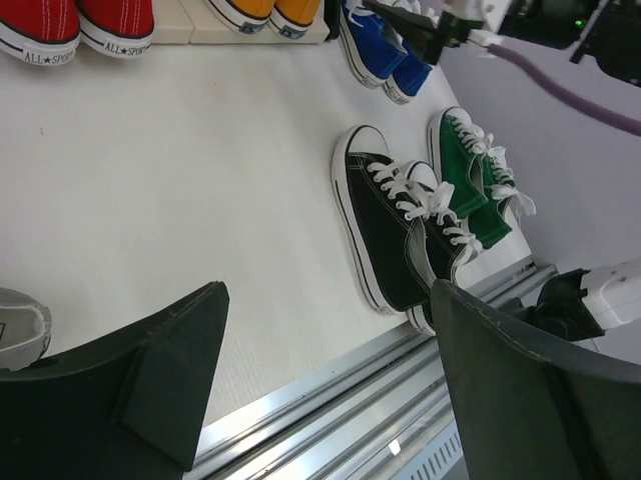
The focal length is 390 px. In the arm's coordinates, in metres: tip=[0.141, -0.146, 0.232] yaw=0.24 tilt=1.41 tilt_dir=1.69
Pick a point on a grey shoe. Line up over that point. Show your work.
Grey shoe: pixel (25, 320)
Spot straight below the gripper: (168, 372)
Gap right in the picture ≈ -0.098 m
Gap up in the picture ≈ 0.008 m
Picture right, in the arm's axes = (cos(yaw), sin(yaw)) = (cos(0.24), sin(0.24)) = (0.971, 0.238)
Picture up, in the arm's axes = (-sin(yaw), cos(yaw)) = (-0.238, 0.971)
Move = gap right × picture right + gap up × picture up = -0.098 × (0.971, 0.238) + 0.008 × (-0.238, 0.971) = (-0.097, -0.016) m
Target = tip + move = (0.141, -0.146) + (-0.097, -0.016) = (0.044, -0.162) m
Length of the move = √((-0.097)² + (-0.016)²) = 0.098 m
Already lined up (within 0.02 m)? 0.098 ≥ 0.02, so no
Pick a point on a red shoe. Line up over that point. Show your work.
Red shoe: pixel (38, 29)
Spot straight below the gripper: (168, 372)
Gap right in the picture ≈ -0.153 m
Gap up in the picture ≈ 0.216 m
Picture right, in the arm's axes = (cos(yaw), sin(yaw)) = (cos(0.24), sin(0.24)) = (0.971, 0.238)
Picture up, in the arm's axes = (-sin(yaw), cos(yaw)) = (-0.238, 0.971)
Move = gap right × picture right + gap up × picture up = -0.153 × (0.971, 0.238) + 0.216 × (-0.238, 0.971) = (-0.200, 0.173) m
Target = tip + move = (0.141, -0.146) + (-0.200, 0.173) = (-0.059, 0.027) m
Length of the move = √((-0.200)² + 0.173²) = 0.264 m
Already lined up (within 0.02 m)? 0.264 ≥ 0.02, so no
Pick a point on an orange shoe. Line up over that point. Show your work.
Orange shoe: pixel (292, 15)
Spot straight below the gripper: (168, 372)
Gap right in the picture ≈ 0.050 m
Gap up in the picture ≈ 0.417 m
Picture right, in the arm's axes = (cos(yaw), sin(yaw)) = (cos(0.24), sin(0.24)) = (0.971, 0.238)
Picture up, in the arm's axes = (-sin(yaw), cos(yaw)) = (-0.238, 0.971)
Move = gap right × picture right + gap up × picture up = 0.050 × (0.971, 0.238) + 0.417 × (-0.238, 0.971) = (-0.051, 0.417) m
Target = tip + move = (0.141, -0.146) + (-0.051, 0.417) = (0.090, 0.271) m
Length of the move = √((-0.051)² + 0.417²) = 0.420 m
Already lined up (within 0.02 m)? 0.420 ≥ 0.02, so no
